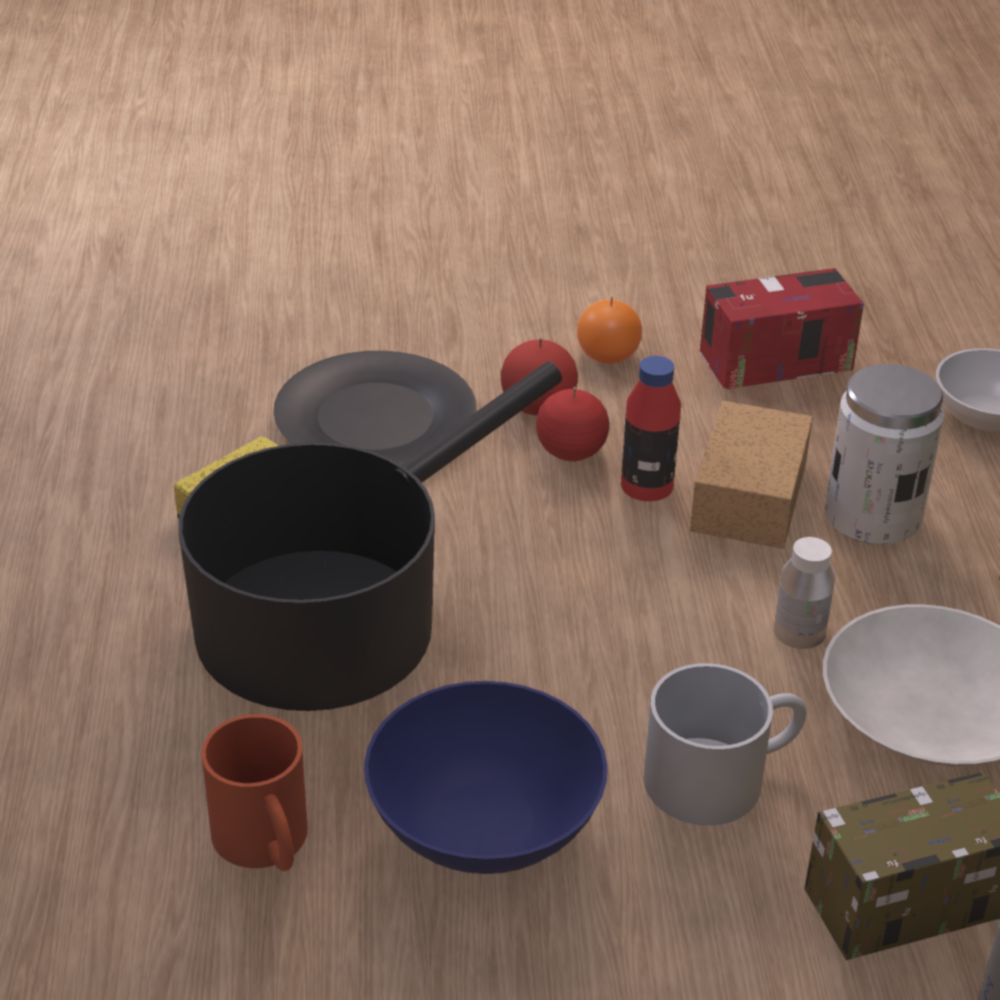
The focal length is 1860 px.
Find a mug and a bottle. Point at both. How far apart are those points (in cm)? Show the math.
Mug: pixel (261, 808), depth ~ 128.4 cm
Bottle: pixel (805, 595), depth ~ 147.8 cm
Offset in the image plane ~ 43.0 cm
Depth offset = 147.8 - 128.4 = 19.4 cm
Straight-line distance = sqrt(offset in the image plane**2 + depth offset**2) = sqrt(43.0**2 + 19.4**2) = 47.2 cm
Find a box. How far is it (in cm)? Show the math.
Location: (751, 474)
Edges: (701, 464), (800, 483)
Size in pixels = sqrt((800 - 701)**2 + (483 - 464)**2) = 101 px
True size ~ 8.7 cm
Distance = focal length * true size / size in pixels = 1860 * 8.7 / 101 = 160.2 cm
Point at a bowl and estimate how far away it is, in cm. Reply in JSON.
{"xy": [920, 682], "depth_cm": 147.8}
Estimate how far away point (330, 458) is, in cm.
153.6
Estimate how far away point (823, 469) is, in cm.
170.5
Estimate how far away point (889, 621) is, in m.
1.501
